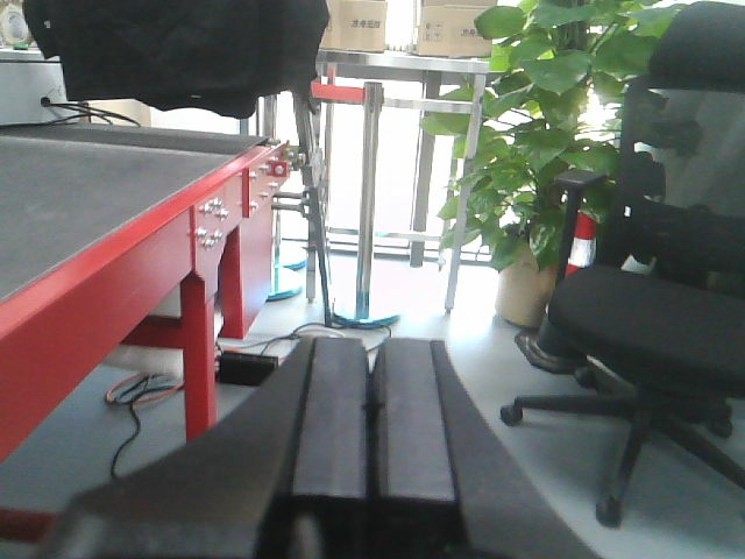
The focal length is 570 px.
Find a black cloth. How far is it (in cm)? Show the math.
Pixel: (215, 55)
Edge pixels: (61, 58), (314, 58)
Apparent size = 314 - 61 = 253 px
Real size ~ 46.3 cm
Depth = focal length * real size / apparent size = 570 * 46.3 / 253 = 104.3 cm
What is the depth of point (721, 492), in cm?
138.5
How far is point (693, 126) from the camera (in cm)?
146.9
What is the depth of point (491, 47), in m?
1.995
